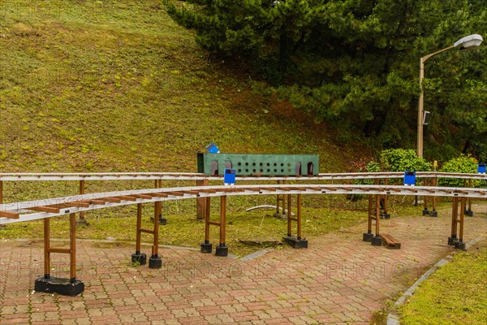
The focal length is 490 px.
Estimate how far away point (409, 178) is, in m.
10.62
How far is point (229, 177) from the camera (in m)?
9.49
